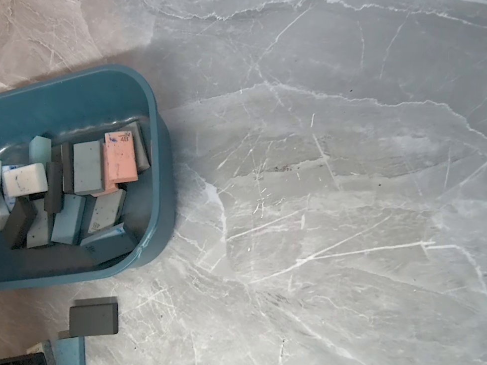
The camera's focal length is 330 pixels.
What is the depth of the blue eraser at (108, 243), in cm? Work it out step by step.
Actual span: about 4.3 cm
Edge pixels: (88, 251), (132, 235)
Span in pixels = sqrt((132 - 88)^2 + (251 - 235)^2) = 47 px
Distance from the camera = focal length * actual span / span in pixels = 330 * 4.3 / 47 = 30.2 cm
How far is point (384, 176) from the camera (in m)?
0.266
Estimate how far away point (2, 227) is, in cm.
34.5
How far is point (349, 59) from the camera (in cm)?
29.2
